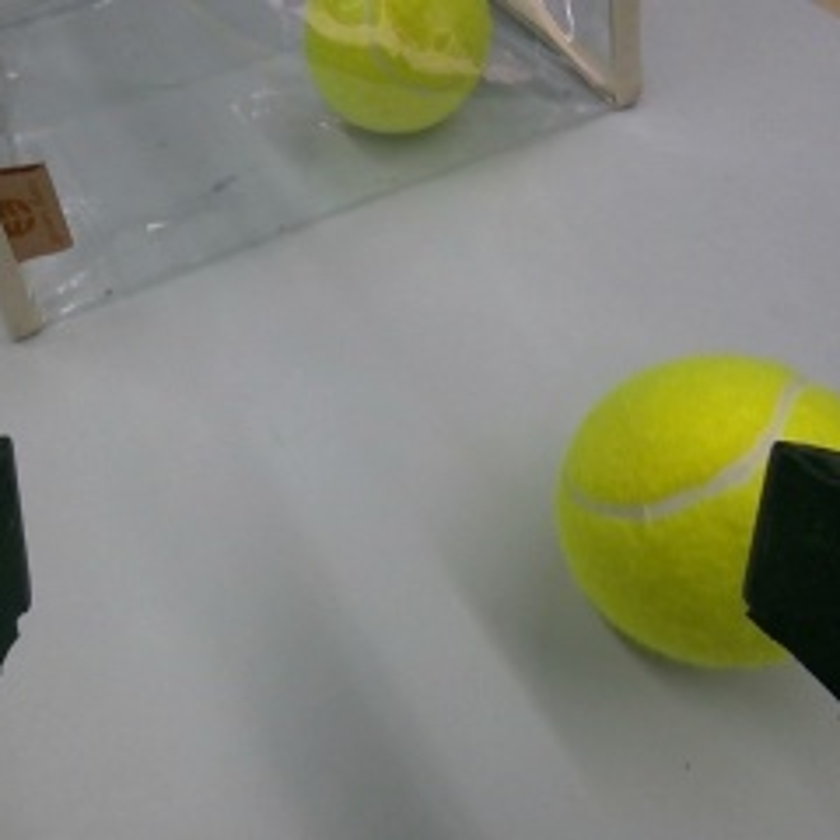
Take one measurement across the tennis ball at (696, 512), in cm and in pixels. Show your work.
Real size: about 6.3 cm
Opposite edges: (634, 637), (773, 363)
Apparent size = sqrt((773 - 634)^2 + (637 - 363)^2) = 307 px
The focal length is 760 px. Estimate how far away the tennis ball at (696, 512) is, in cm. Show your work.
Depth = focal length * real size / apparent size = 760 * 6.3 / 307 = 15.6 cm
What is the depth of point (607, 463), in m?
0.155
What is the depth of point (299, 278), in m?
0.258
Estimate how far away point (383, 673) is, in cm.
18.5
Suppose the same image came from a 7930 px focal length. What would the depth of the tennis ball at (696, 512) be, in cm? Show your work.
Depth = focal length * real size / apparent size = 7930 * 6.3 / 307 = 162.7 cm
